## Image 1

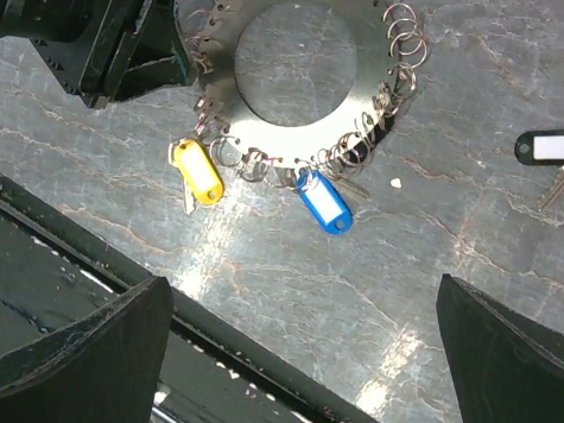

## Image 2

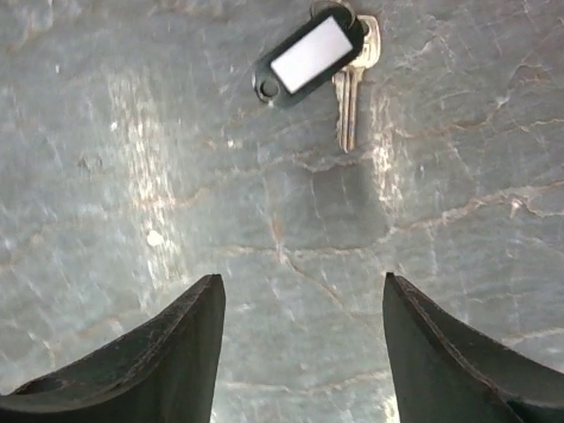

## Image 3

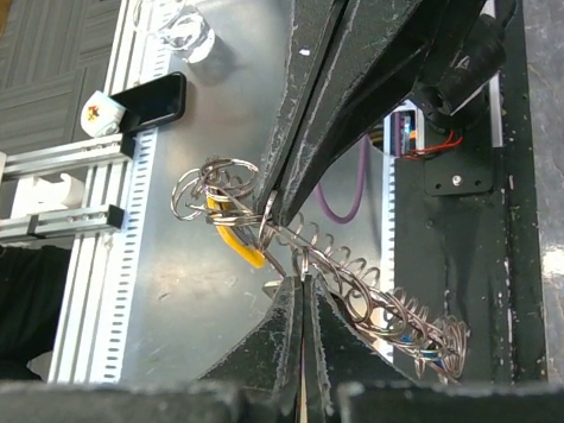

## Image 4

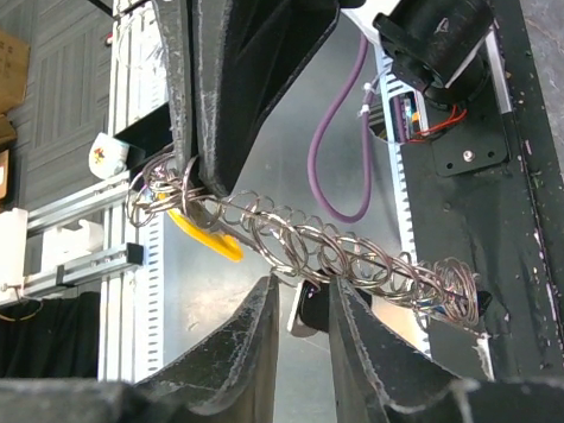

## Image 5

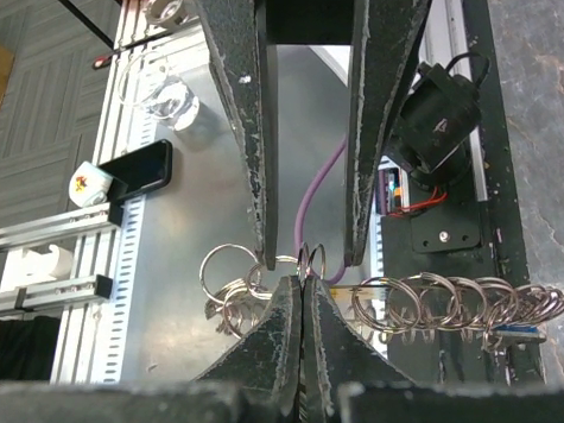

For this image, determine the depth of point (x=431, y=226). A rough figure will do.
The distance from the camera to point (x=431, y=226) is 53 cm.
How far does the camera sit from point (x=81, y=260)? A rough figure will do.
Point (x=81, y=260) sits 77 cm from the camera.
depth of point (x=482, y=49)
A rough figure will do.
The estimated depth of point (x=482, y=49) from the camera is 59 cm.
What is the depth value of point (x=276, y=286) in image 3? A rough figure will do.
Point (x=276, y=286) in image 3 is at a depth of 57 cm.
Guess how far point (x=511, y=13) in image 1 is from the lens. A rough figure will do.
In camera coordinates, point (x=511, y=13) in image 1 has a depth of 31 cm.
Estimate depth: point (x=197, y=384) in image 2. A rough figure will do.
The distance from the camera to point (x=197, y=384) in image 2 is 11 cm.
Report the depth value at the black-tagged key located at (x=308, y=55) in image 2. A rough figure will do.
The black-tagged key located at (x=308, y=55) in image 2 lies at roughly 20 cm from the camera.
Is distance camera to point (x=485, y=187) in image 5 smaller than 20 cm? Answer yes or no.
No
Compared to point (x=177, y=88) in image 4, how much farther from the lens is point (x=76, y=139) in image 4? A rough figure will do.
From the camera, point (x=76, y=139) in image 4 is more distant than point (x=177, y=88) in image 4 by 223 cm.
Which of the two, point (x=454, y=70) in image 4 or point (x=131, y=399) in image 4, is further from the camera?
Out of point (x=454, y=70) in image 4 and point (x=131, y=399) in image 4, the one further from the camera is point (x=454, y=70) in image 4.
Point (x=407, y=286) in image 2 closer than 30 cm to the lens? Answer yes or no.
Yes
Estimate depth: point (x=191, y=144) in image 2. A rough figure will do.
Measured from the camera, point (x=191, y=144) in image 2 is 22 cm away.
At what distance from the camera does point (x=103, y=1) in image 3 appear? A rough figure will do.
The distance from the camera to point (x=103, y=1) in image 3 comes out to 235 cm.
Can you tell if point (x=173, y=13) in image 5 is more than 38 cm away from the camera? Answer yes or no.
Yes
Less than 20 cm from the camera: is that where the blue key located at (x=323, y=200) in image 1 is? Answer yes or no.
No
